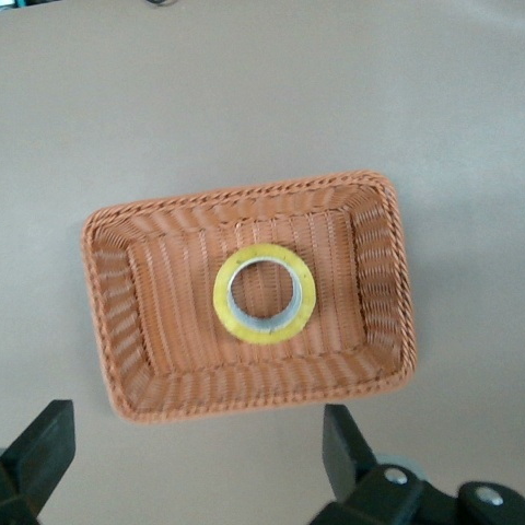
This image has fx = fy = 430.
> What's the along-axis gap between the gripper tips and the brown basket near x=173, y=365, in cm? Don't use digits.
thirty-six centimetres
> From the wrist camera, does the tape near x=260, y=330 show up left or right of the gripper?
right
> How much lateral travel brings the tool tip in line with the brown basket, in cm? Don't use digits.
six centimetres left
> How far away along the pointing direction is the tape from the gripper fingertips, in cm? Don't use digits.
thirty-one centimetres
